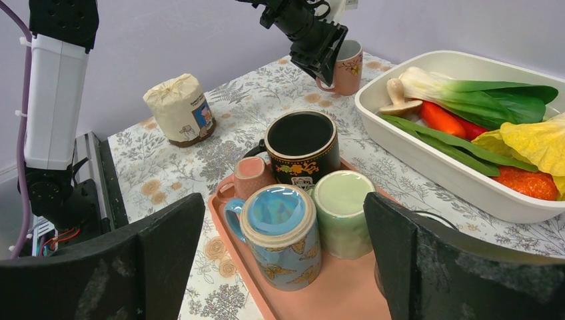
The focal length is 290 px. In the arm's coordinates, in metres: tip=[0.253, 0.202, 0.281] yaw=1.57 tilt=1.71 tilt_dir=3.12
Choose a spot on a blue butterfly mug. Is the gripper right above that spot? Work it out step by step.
Blue butterfly mug: pixel (280, 233)
Spot straight below the gripper: below the picture
Offset right in the picture ≈ -0.024 m
Offset up in the picture ≈ 0.069 m
Picture right, in the arm's axes = (cos(yaw), sin(yaw)) = (cos(1.57), sin(1.57)) = (0.001, 1.000)
Picture up, in the arm's axes = (-sin(yaw), cos(yaw)) = (-1.000, 0.001)
Move = offset right · picture right + offset up · picture up = -0.024 · (0.001, 1.000) + 0.069 · (-1.000, 0.001) = (-0.069, -0.024) m
New position = tip + move = (0.253, 0.202) + (-0.069, -0.024) = (0.184, 0.178) m
Distance to move = √((-0.069)² + (-0.024)²) = 0.073 m
Lined up (within 0.02 m)? 0.073 ≥ 0.02, so no
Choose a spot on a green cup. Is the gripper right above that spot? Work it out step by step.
Green cup: pixel (341, 210)
Spot straight below the gripper: below the picture
Offset right in the picture ≈ 0.042 m
Offset up in the picture ≈ 0.110 m
Picture right, in the arm's axes = (cos(yaw), sin(yaw)) = (cos(1.57), sin(1.57)) = (0.001, 1.000)
Picture up, in the arm's axes = (-sin(yaw), cos(yaw)) = (-1.000, 0.001)
Move = offset right · picture right + offset up · picture up = 0.042 · (0.001, 1.000) + 0.110 · (-1.000, 0.001) = (-0.110, 0.042) m
New position = tip + move = (0.253, 0.202) + (-0.110, 0.042) = (0.143, 0.244) m
Distance to move = √((-0.110)² + 0.042²) = 0.118 m
Lined up (within 0.02 m)? 0.118 ≥ 0.02, so no
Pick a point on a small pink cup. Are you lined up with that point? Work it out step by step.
Small pink cup: pixel (252, 177)
Spot straight below the gripper: below the picture
Offset right in the picture ≈ -0.068 m
Offset up in the picture ≈ 0.177 m
Picture right, in the arm's axes = (cos(yaw), sin(yaw)) = (cos(1.57), sin(1.57)) = (0.001, 1.000)
Picture up, in the arm's axes = (-sin(yaw), cos(yaw)) = (-1.000, 0.001)
Move = offset right · picture right + offset up · picture up = -0.068 · (0.001, 1.000) + 0.177 · (-1.000, 0.001) = (-0.177, -0.068) m
New position = tip + move = (0.253, 0.202) + (-0.177, -0.068) = (0.076, 0.134) m
Distance to move = √((-0.177)² + (-0.068)²) = 0.190 m
Lined up (within 0.02 m)? 0.190 ≥ 0.02, so no
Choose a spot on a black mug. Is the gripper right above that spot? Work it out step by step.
Black mug: pixel (301, 143)
Spot straight below the gripper: below the picture
Offset right in the picture ≈ 0.003 m
Offset up in the picture ≈ 0.207 m
Picture right, in the arm's axes = (cos(yaw), sin(yaw)) = (cos(1.57), sin(1.57)) = (0.001, 1.000)
Picture up, in the arm's axes = (-sin(yaw), cos(yaw)) = (-1.000, 0.001)
Move = offset right · picture right + offset up · picture up = 0.003 · (0.001, 1.000) + 0.207 · (-1.000, 0.001) = (-0.207, 0.003) m
New position = tip + move = (0.253, 0.202) + (-0.207, 0.003) = (0.046, 0.205) m
Distance to move = √((-0.207)² + 0.003²) = 0.207 m
Lined up (within 0.02 m)? 0.207 ≥ 0.02, so no
